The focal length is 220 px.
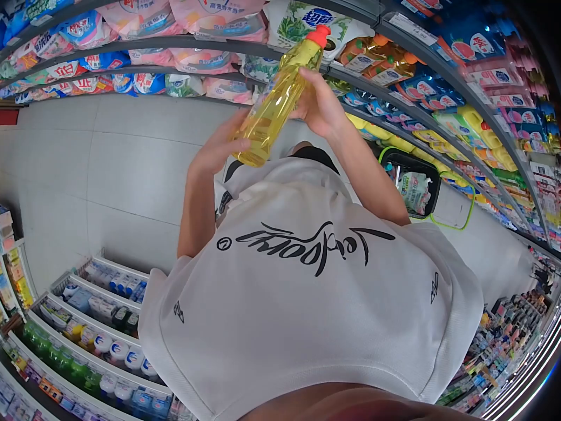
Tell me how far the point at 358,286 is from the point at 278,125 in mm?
244

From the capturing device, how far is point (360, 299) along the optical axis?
0.563ft

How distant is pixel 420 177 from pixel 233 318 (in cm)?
147.7

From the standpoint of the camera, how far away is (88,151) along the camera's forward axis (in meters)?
1.23

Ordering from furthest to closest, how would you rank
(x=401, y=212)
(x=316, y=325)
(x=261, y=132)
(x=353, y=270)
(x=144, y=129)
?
1. (x=144, y=129)
2. (x=401, y=212)
3. (x=261, y=132)
4. (x=353, y=270)
5. (x=316, y=325)

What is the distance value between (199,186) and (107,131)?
1.64 meters

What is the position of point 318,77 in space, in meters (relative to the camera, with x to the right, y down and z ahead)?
(0.059, -0.191, 0.265)

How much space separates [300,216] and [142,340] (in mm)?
264

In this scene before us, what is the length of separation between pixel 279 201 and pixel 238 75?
79.9 cm

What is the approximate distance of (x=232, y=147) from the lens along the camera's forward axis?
0.30 metres

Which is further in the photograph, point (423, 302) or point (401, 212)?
point (401, 212)

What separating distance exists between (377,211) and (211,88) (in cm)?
113.0

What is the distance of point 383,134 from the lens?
1.15 m

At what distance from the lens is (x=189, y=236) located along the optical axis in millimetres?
394

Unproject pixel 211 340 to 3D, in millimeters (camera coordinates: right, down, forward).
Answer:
(-58, 115, 158)

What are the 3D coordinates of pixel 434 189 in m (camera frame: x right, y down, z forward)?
(1.046, -0.144, 1.180)

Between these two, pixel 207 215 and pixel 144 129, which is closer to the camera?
pixel 207 215

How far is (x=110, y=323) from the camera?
3.092ft

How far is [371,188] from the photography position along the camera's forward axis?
0.37 meters

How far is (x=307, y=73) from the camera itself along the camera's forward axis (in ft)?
0.85

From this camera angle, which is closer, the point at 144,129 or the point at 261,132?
the point at 261,132

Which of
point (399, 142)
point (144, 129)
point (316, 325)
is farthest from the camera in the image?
point (144, 129)

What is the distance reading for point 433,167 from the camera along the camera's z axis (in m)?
1.13
